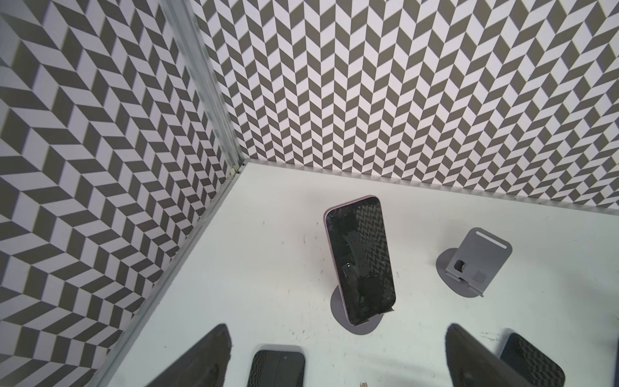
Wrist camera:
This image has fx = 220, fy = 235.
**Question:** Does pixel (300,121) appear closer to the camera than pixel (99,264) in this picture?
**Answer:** No.

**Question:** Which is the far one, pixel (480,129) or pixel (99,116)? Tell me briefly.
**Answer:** Pixel (480,129), I'd say.

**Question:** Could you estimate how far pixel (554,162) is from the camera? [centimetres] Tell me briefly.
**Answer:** Around 44.6cm.

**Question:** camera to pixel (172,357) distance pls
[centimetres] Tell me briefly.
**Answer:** Approximately 31.1cm.

